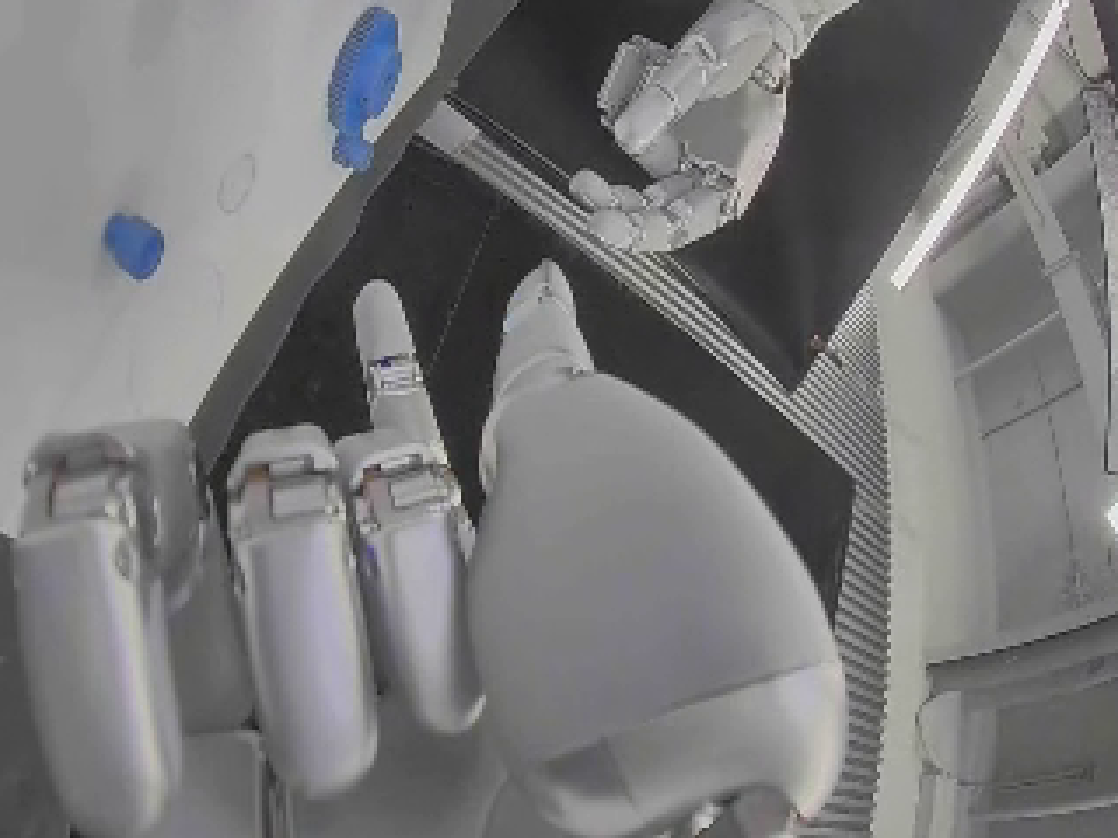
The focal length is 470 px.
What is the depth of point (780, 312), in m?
1.150
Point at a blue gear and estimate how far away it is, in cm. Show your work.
Position in the image: (368, 64)
Edges: (337, 160), (387, 11)
Apparent size = sqrt((387 - 337)^2 + (160 - 11)^2) = 157 px
Real size: about 7.6 cm
Depth = focal length * real size / apparent size = 470 * 7.6 / 157 = 22.8 cm
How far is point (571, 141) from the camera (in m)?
1.065
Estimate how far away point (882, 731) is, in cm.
103.1
